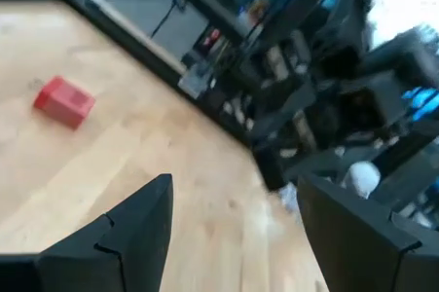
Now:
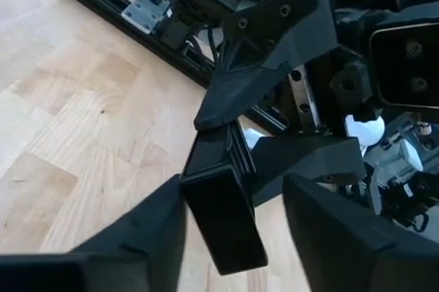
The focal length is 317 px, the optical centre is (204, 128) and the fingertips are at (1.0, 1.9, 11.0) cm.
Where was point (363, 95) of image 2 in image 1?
[335, 125]
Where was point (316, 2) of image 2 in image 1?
[303, 82]
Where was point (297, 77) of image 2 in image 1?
[299, 117]
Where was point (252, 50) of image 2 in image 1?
[272, 105]
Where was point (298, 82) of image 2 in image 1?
[300, 120]
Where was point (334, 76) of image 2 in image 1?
[318, 118]
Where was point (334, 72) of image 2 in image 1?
[318, 116]
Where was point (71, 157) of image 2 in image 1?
[154, 168]
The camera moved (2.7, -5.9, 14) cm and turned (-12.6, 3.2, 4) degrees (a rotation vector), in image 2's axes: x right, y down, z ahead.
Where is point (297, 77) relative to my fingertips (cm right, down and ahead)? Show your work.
Same point in image 1: (299, 117)
Lens distortion: small
Corrected for the turn = (299, 117) rotated by (12.6, -3.2, -4) degrees = (279, 40)
Disparity in y = 40 - 77 = -37 px
Pixels from centre = 40 - 128 = -88 px
Depth = (focal length * move down - pixels from centre * move ahead) / disparity = (317 * (-5.9) - (-88) * 14) / (-37) = (-1870.3 - (-1232)) / (-37) = -638.3 / (-37) = 17.3 cm
Right of the camera = (x - centre x) * depth / focal length = (297 - 204) * 17.3 / 317 = 5.1 cm
Down from the camera = (y - centre y) * depth / focal length = (77 - 128) * 17.3 / 317 = -2.8 cm
From the fingertips = (right, down, depth) - fingertips = (5.1, -2.8, 17.3) - (1.0, 1.9, 11.0) = (4.1, -4.7, 6.3) cm
Would the fingertips close on that exact spot? no
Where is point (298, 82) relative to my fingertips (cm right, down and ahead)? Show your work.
Same point in image 1: (300, 120)
Lens distortion: small
Corrected for the turn = (300, 120) rotated by (12.6, -3.2, -4) degrees = (280, 43)
Disparity in y = 43 - 82 = -39 px
Pixels from centre = 43 - 128 = -85 px
Depth = (focal length * move down - pixels from centre * move ahead) / disparity = (317 * (-5.9) - (-85) * 14) / (-39) = (-1870.3 - (-1190)) / (-39) = -680.3 / (-39) = 17.4 cm
Right of the camera = (x - centre x) * depth / focal length = (298 - 204) * 17.4 / 317 = 5.2 cm
Down from the camera = (y - centre y) * depth / focal length = (82 - 128) * 17.4 / 317 = -2.5 cm
From the fingertips = (right, down, depth) - fingertips = (5.2, -2.5, 17.4) - (1.0, 1.9, 11.0) = (4.2, -4.4, 6.4) cm
Would the fingertips close on that exact spot? no
